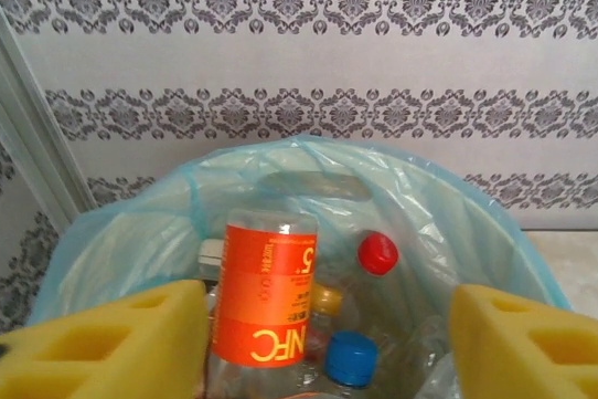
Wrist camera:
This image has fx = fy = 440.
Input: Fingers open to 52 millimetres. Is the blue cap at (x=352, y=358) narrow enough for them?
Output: Yep.
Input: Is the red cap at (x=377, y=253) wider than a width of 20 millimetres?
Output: Yep.
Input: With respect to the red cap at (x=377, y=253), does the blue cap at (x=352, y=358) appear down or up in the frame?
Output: Down.
